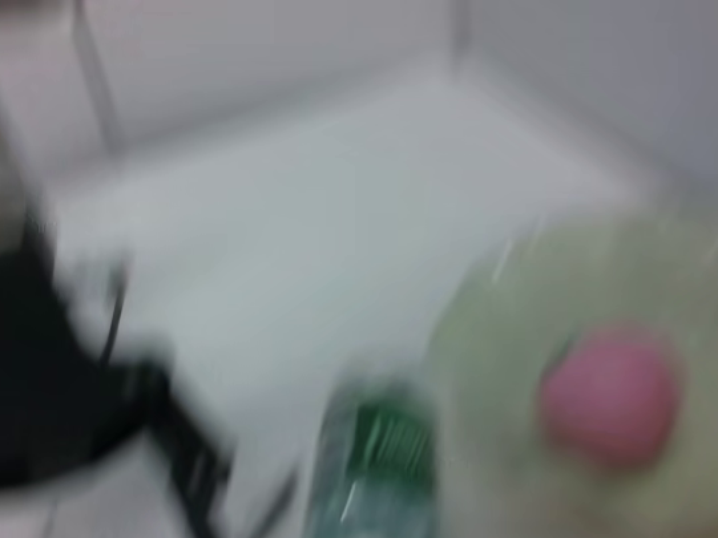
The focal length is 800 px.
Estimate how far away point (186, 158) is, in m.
0.81
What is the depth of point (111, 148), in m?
0.78
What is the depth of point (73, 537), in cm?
43.5
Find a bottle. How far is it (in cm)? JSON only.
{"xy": [372, 532], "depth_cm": 33.9}
